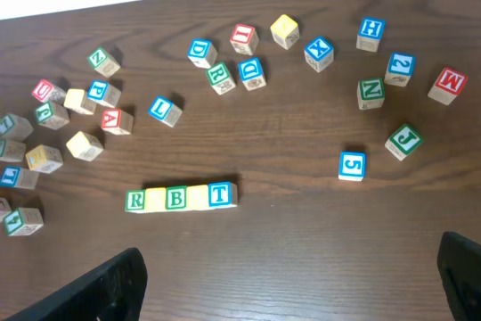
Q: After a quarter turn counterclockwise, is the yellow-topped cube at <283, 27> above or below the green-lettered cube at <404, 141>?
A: below
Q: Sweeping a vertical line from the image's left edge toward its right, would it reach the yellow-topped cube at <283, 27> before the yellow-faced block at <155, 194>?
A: no
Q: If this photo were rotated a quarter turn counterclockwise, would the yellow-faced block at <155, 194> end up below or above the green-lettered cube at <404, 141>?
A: below
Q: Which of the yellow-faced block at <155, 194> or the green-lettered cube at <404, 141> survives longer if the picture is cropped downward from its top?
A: the yellow-faced block
